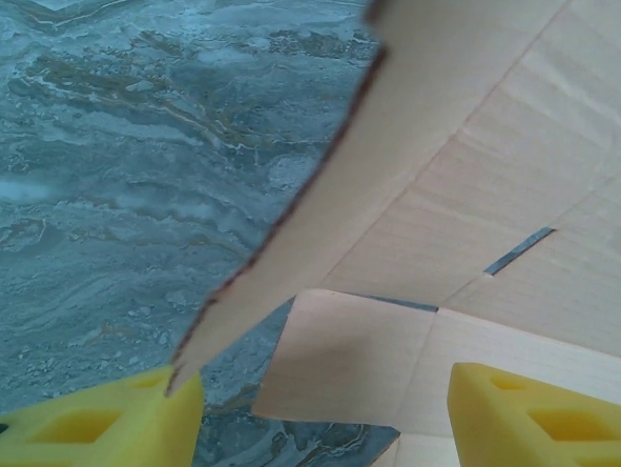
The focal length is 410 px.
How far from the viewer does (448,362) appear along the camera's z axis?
0.392ft

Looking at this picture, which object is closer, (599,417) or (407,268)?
(599,417)

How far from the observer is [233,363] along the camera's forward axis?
0.204 m

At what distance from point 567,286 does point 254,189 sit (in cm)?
17.8

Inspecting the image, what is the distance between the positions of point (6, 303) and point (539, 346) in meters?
0.225

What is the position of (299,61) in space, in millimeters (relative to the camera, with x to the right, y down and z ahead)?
(-8, -128, 305)

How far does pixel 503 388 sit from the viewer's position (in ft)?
0.252

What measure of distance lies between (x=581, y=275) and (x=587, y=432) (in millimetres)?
53

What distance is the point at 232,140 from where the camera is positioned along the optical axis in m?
0.262

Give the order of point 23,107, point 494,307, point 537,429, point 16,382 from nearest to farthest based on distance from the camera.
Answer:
1. point 537,429
2. point 494,307
3. point 16,382
4. point 23,107

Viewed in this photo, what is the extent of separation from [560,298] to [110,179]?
223 mm

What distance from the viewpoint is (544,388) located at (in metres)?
0.074

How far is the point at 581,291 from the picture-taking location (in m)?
0.113

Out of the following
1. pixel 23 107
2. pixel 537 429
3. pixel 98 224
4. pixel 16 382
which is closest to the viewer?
pixel 537 429

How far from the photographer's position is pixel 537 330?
0.125 m

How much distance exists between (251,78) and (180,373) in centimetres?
24.7

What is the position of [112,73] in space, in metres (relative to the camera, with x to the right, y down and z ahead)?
(-0.127, -0.103, 0.265)

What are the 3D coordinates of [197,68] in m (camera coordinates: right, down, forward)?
(-0.077, -0.112, 0.281)

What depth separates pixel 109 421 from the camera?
0.070m

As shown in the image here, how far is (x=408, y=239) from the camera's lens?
0.088 metres

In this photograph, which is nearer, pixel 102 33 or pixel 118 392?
pixel 118 392

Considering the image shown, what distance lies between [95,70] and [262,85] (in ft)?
0.349

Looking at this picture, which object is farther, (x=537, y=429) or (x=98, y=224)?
(x=98, y=224)
